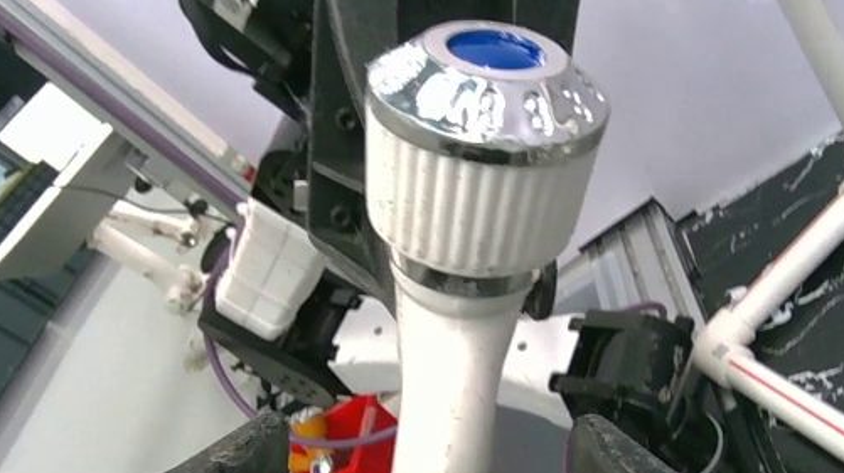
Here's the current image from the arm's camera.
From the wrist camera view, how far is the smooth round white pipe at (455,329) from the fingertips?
About 0.031 m straight-line.
